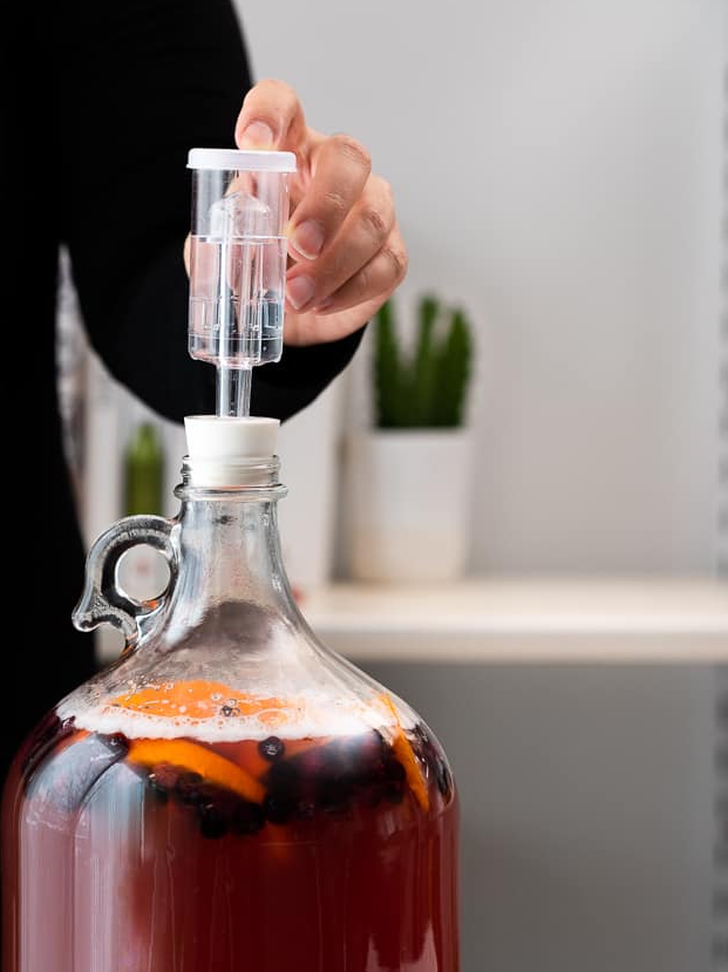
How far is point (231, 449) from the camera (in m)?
1.268
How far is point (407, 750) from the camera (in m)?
1.276
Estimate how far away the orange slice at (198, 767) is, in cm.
124.6
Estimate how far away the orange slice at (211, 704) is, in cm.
126.2
